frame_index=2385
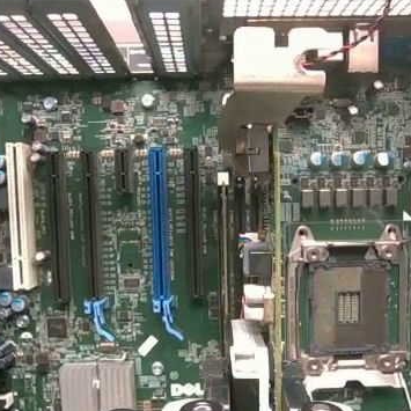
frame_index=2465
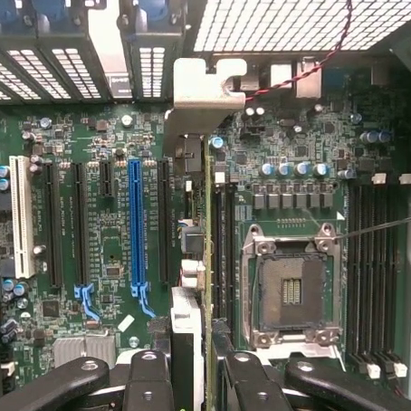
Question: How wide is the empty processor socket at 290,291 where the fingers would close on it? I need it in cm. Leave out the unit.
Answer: 4.8

